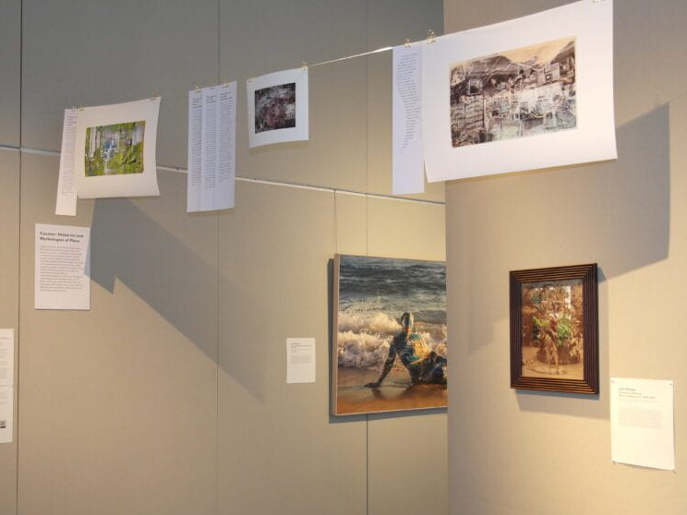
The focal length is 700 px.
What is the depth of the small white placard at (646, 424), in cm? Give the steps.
Edges: (642, 378), (642, 467)
Real size ≈ 30.7 cm
Apparent size = 467 - 378 = 89 px
Distance from the camera = focal length × real size / apparent size = 700 × 30.7 / 89 = 241.5 cm
